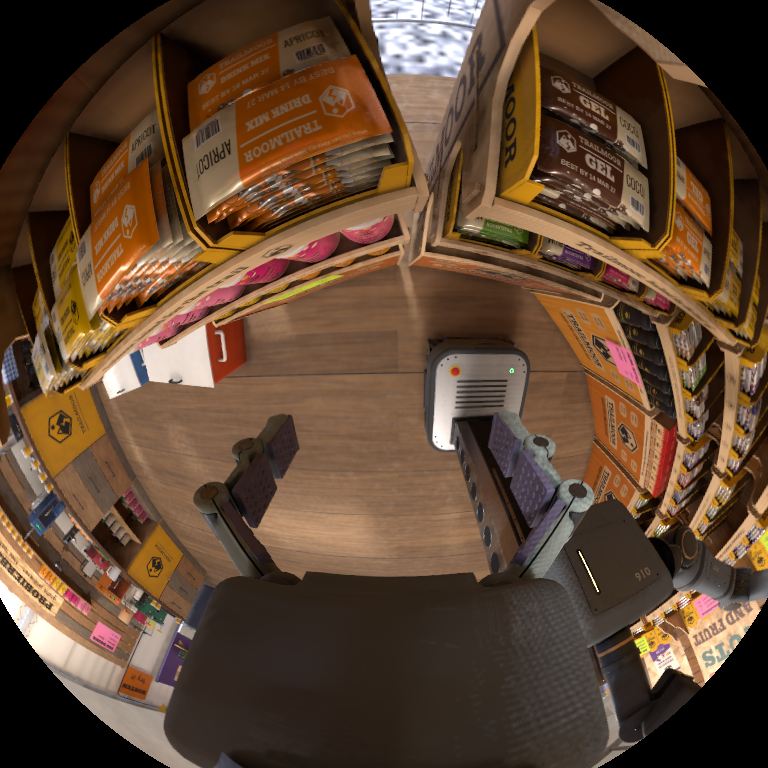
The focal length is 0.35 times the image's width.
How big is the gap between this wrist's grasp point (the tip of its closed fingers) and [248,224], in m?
0.169

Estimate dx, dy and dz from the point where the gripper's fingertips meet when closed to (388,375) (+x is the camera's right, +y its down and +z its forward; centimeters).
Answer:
(1.6, -6.5, 109.6)

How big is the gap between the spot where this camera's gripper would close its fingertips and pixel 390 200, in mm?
145

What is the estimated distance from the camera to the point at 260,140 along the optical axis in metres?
0.077

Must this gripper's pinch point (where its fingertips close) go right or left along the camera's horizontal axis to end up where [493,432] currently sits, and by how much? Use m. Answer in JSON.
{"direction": "right", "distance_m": 0.053}

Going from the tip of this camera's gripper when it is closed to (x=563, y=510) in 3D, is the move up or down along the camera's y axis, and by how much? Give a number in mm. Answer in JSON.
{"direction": "down", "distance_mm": 16}

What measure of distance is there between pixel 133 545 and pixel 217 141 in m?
3.459

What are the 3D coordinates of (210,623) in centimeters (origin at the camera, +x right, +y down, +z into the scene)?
(-3.2, 4.5, 2.7)

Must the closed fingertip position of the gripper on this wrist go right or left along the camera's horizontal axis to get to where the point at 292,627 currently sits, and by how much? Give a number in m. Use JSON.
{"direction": "left", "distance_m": 0.021}

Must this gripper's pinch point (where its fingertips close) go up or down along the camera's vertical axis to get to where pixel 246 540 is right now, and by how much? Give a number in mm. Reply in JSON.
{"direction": "down", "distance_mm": 21}

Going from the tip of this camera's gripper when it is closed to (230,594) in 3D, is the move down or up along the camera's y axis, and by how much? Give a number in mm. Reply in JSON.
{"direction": "down", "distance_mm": 16}

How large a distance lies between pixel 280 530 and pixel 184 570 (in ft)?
6.646

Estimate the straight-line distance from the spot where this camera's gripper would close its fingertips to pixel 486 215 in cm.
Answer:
17.8

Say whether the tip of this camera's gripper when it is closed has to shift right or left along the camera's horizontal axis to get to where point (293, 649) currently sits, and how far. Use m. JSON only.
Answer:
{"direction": "left", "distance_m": 0.020}

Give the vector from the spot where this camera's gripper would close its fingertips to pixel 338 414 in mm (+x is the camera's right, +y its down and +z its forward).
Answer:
(-236, 129, 1187)

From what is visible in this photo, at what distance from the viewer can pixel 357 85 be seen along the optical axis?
0.224 ft

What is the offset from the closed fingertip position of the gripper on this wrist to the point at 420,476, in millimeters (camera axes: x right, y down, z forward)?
(208, 513, 1331)

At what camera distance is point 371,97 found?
2.83 inches

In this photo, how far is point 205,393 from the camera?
1315mm

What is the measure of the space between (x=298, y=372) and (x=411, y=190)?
3.896 feet
